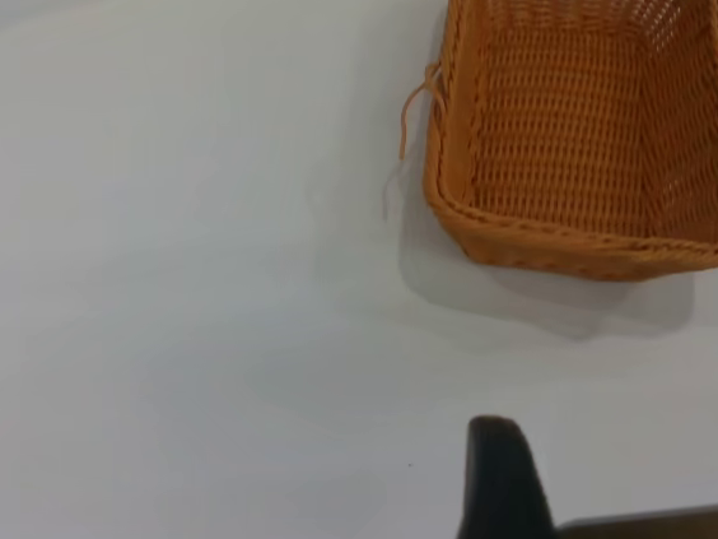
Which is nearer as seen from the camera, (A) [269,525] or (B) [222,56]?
(A) [269,525]

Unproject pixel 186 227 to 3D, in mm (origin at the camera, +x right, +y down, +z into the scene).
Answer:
(-127, -31, 576)

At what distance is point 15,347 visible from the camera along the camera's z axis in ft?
1.715

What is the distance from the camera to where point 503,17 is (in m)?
0.670

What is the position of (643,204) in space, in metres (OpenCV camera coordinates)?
(0.207, -0.047, 0.574)

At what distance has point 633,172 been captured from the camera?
591 mm

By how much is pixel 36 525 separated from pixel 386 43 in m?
0.460

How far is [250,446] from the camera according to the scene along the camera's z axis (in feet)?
1.598

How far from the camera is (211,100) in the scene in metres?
0.639

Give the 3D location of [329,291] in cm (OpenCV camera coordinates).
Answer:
(-2.1, 1.5, 55.0)

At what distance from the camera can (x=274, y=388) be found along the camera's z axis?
50.8cm

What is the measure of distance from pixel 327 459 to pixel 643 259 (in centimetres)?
22.2

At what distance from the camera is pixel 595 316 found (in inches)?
21.21

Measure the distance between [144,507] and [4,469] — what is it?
9.2 centimetres

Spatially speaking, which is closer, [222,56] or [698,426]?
[698,426]

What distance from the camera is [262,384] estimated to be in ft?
1.674

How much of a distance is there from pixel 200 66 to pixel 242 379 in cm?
28.8

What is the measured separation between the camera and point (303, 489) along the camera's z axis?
471mm

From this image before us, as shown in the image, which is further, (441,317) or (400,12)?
(400,12)

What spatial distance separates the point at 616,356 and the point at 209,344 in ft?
0.897

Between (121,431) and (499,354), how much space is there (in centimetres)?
25.0
